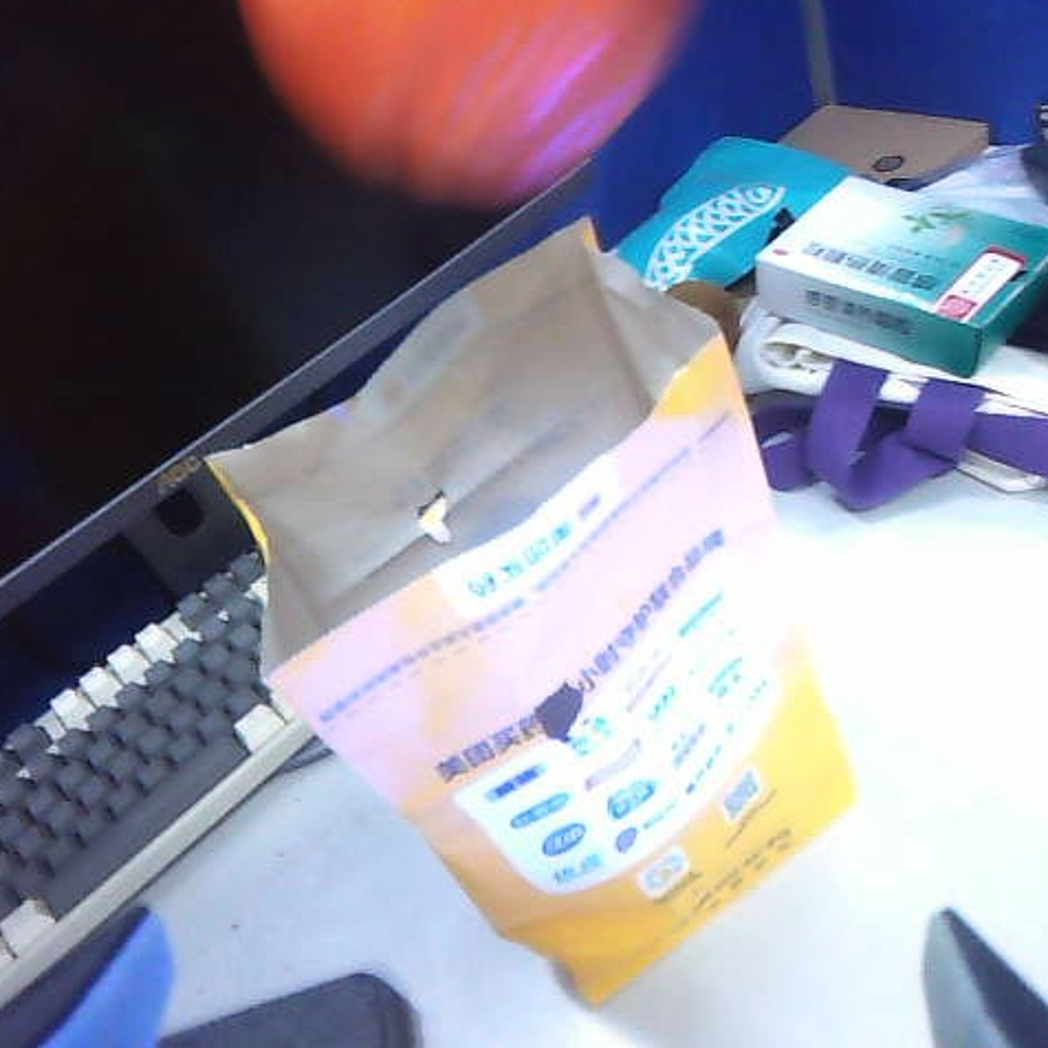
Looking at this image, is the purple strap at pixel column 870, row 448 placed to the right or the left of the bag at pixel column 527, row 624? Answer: right
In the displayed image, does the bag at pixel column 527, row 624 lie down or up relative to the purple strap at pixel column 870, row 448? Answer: down
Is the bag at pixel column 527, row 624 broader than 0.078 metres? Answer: Yes
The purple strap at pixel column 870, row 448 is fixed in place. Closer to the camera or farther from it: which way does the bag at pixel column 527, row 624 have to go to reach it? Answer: farther
